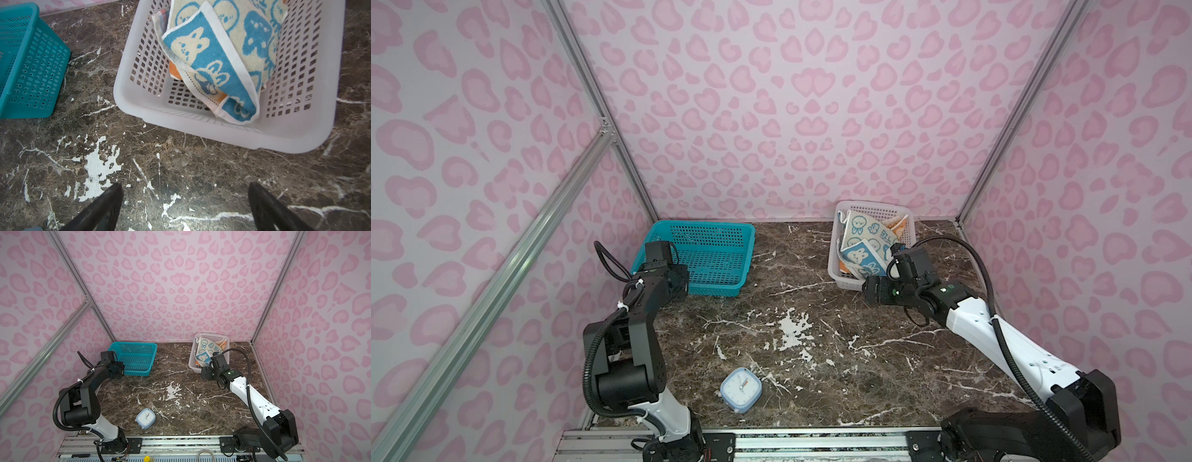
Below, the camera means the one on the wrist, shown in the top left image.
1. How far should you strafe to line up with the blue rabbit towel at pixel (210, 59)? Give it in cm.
right: 4.4 cm
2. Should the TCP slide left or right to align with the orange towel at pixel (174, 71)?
left
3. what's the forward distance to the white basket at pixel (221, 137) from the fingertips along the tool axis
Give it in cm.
approximately 6.1 cm
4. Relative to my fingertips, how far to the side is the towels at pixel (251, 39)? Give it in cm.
right: 9.8 cm
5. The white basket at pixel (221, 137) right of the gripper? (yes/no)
yes
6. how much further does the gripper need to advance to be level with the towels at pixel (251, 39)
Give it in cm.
approximately 15.1 cm
